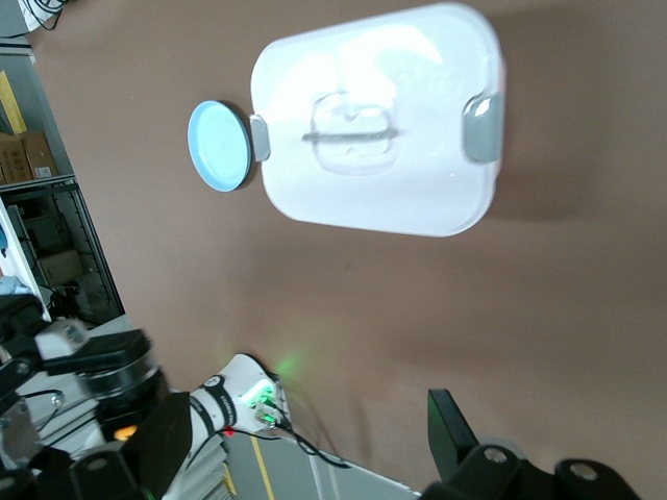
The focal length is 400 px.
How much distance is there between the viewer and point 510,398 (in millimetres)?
655

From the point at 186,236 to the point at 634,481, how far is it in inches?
39.82

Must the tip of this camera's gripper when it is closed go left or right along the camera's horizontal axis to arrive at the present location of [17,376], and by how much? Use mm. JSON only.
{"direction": "left", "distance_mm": 179}

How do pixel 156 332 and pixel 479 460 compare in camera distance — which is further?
pixel 156 332

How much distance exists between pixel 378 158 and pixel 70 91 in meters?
1.092

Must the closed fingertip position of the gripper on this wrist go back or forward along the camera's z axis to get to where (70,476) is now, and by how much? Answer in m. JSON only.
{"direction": "back", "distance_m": 0.064}

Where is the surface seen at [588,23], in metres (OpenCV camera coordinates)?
(0.279, -0.252, 0.441)

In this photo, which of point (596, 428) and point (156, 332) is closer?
point (596, 428)

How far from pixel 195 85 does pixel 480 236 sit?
25.33 inches

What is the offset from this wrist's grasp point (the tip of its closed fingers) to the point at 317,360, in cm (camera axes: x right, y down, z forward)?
(-3.1, 18.5, 74.1)

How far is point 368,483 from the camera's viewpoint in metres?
0.952

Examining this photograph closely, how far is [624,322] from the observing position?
0.520 m

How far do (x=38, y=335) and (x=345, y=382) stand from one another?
27.92 inches

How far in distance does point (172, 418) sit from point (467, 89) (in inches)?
15.02

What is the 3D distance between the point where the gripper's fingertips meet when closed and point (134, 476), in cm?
7.0

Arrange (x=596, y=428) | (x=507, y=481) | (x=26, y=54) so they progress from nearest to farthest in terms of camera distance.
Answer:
1. (x=507, y=481)
2. (x=596, y=428)
3. (x=26, y=54)

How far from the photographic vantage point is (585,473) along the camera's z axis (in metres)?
0.093

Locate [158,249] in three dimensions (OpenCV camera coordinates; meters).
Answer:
(-0.502, -0.006, 1.141)

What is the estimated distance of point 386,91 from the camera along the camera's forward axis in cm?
44.0

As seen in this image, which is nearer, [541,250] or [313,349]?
[541,250]

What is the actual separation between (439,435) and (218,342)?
1074mm

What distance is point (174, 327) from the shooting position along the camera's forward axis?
1.248 metres

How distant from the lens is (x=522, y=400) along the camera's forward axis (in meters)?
0.643

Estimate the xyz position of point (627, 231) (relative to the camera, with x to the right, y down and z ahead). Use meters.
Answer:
(0.355, -0.024, 0.485)

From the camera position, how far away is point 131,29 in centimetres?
88.8

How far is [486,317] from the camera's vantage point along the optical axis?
631 millimetres

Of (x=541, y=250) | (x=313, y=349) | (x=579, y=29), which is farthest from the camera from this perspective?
(x=313, y=349)
